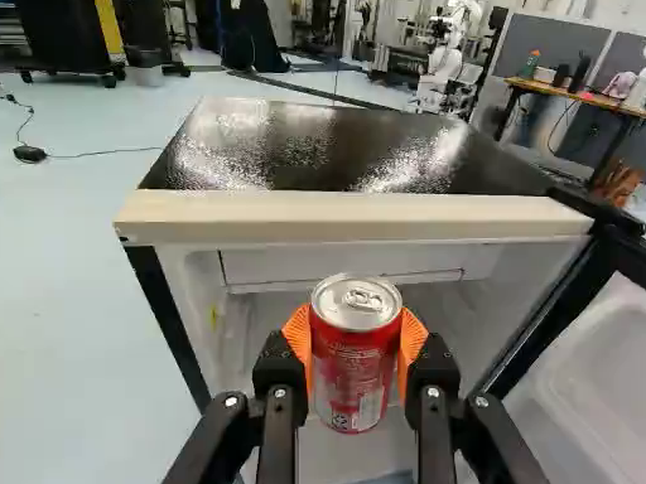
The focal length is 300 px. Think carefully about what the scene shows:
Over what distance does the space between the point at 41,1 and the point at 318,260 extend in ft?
15.141

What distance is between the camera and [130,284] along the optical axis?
1.257 m

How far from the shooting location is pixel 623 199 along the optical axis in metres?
2.229

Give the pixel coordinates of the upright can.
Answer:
(355, 377)

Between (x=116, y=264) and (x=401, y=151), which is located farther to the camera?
(x=116, y=264)

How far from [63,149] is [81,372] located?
196.5 cm

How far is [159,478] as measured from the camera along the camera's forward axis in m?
0.709

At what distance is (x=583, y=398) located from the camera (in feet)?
0.915

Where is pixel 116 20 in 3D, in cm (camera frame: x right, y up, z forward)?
(-247.5, 267.2, 417.5)

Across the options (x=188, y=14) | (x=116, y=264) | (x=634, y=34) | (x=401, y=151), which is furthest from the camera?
(x=188, y=14)

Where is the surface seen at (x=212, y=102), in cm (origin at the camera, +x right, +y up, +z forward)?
(-17.1, 21.9, 52.8)

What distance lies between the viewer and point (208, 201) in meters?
0.274

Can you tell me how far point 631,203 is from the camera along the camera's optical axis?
7.868 ft

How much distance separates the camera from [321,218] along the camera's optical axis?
0.258m

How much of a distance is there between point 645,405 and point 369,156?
391mm

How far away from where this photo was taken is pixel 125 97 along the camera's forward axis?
3.432 m

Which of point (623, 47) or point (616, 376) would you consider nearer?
point (616, 376)

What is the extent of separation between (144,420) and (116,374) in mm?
188
